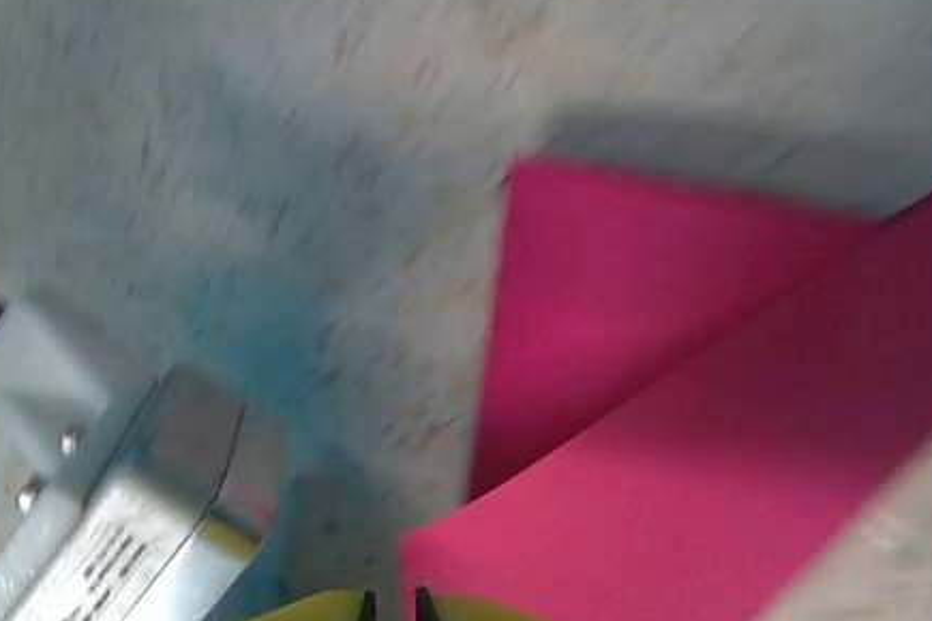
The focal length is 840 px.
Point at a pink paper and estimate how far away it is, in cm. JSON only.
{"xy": [665, 525], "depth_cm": 13.3}
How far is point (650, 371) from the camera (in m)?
0.136
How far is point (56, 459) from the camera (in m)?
0.141
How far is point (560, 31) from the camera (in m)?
0.141
